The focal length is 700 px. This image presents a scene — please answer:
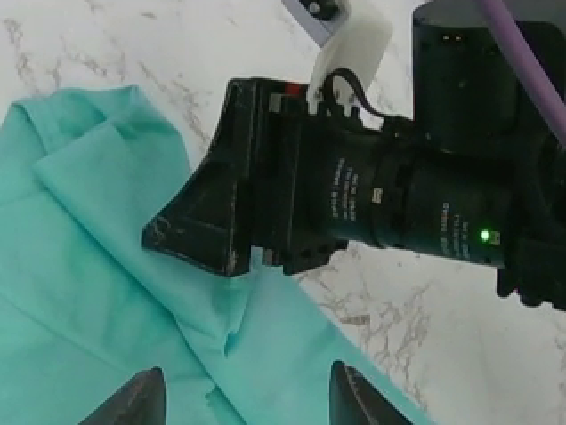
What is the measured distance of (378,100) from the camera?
64.7cm

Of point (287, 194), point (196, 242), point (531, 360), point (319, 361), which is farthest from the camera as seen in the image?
point (531, 360)

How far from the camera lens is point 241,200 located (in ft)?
1.165

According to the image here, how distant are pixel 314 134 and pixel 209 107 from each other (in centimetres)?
21.1

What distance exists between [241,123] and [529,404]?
1.106 ft

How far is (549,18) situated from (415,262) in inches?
12.13

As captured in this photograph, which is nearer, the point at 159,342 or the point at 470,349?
the point at 159,342

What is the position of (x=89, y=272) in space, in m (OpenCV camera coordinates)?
(-0.120, 0.038, 0.427)

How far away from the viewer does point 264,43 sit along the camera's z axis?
619mm

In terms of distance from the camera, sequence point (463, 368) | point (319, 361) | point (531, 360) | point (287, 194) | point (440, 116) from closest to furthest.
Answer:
1. point (440, 116)
2. point (287, 194)
3. point (319, 361)
4. point (463, 368)
5. point (531, 360)

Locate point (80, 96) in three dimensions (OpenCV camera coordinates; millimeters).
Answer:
(-140, -79, 487)

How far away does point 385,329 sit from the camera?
0.507m

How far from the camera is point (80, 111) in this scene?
482mm

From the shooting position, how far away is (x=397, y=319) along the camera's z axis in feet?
1.697

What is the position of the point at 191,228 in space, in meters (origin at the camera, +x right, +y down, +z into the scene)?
(-0.050, 0.009, 0.379)

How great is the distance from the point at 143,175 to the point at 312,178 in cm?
14.9

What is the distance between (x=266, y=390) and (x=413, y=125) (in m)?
0.202

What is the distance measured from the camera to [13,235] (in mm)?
419

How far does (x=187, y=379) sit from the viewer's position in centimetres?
41.6

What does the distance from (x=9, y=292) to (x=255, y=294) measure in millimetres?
159

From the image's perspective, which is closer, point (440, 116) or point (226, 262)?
point (440, 116)

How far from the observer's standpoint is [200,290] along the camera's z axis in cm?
41.7

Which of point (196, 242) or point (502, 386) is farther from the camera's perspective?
point (502, 386)
